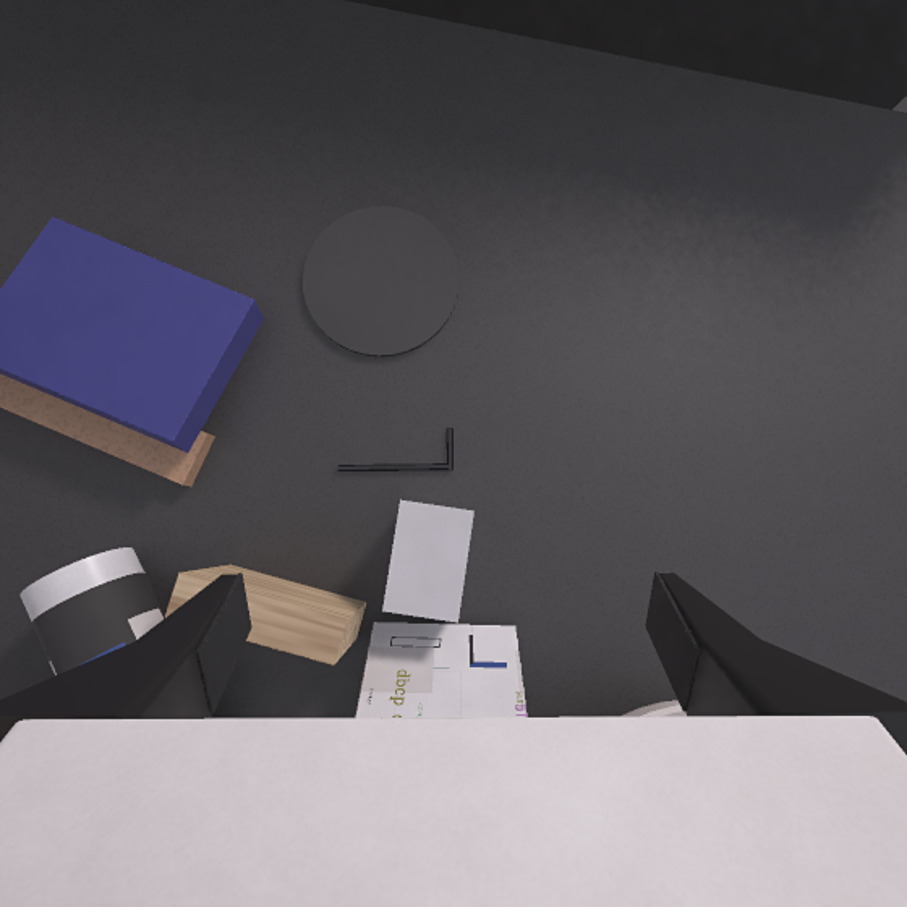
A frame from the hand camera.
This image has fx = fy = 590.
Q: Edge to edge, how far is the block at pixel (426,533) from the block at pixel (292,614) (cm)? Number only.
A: 1.5
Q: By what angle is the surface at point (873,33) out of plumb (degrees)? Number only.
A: 0
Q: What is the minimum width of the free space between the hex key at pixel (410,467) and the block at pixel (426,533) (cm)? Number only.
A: 2.0
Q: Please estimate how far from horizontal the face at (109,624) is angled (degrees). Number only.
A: 34
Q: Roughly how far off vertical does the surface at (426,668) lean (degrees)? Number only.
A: 32
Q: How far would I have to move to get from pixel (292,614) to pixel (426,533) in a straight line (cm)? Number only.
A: 7.3
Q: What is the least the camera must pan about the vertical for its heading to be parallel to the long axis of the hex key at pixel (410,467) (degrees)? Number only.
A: 85
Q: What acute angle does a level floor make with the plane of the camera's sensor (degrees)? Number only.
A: 7
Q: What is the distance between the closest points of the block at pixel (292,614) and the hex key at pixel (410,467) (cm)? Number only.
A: 6.8
